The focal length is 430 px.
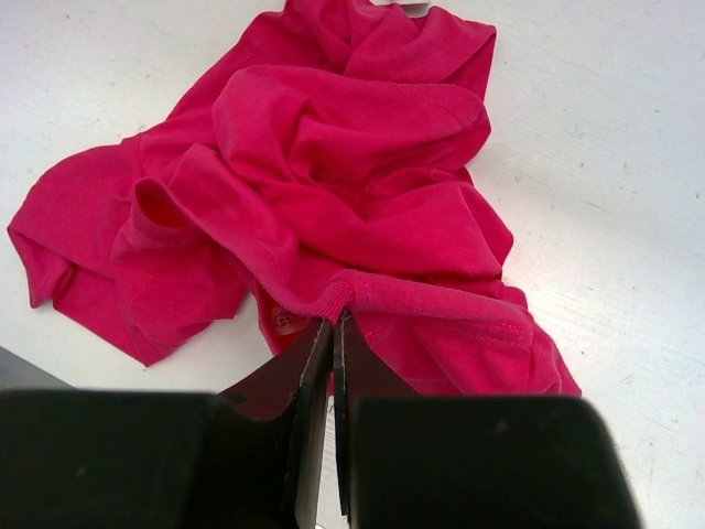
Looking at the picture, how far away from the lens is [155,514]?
0.029m

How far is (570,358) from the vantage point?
298mm

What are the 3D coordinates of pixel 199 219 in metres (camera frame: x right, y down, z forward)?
(-0.094, -0.031, 0.264)

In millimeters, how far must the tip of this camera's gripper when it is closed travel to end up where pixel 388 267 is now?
129

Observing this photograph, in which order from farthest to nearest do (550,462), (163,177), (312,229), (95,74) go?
(95,74) > (163,177) > (312,229) > (550,462)

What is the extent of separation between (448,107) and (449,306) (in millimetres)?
152

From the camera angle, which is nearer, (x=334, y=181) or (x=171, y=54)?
(x=334, y=181)

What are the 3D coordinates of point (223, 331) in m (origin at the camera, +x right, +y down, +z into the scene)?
(-0.097, 0.045, 0.321)

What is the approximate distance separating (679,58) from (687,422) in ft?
0.858

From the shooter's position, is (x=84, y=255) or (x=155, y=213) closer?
(x=155, y=213)

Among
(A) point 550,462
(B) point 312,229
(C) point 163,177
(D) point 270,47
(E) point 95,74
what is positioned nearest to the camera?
(A) point 550,462

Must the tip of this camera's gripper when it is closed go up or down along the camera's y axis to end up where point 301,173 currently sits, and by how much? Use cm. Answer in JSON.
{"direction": "up", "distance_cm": 8.0}

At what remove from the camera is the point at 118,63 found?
356mm

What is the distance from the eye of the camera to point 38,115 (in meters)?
0.356

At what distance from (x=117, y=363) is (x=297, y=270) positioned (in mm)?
169

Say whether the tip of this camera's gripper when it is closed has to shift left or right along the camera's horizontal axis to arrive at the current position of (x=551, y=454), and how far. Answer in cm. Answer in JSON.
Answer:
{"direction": "right", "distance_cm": 2.1}

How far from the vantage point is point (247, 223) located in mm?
264

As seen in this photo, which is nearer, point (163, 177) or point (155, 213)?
point (155, 213)

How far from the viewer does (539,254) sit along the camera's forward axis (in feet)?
1.012

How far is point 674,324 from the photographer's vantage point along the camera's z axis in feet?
0.967

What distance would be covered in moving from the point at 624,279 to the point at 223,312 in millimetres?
285

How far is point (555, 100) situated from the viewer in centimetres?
32.1

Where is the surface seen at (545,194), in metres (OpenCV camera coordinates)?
(0.141, -0.056, 0.313)

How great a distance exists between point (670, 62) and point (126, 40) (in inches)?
16.92

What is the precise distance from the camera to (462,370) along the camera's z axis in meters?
0.235

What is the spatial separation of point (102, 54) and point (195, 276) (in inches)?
8.50

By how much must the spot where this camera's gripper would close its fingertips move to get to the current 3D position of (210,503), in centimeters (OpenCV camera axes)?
(-0.5, 0.2, -11.6)
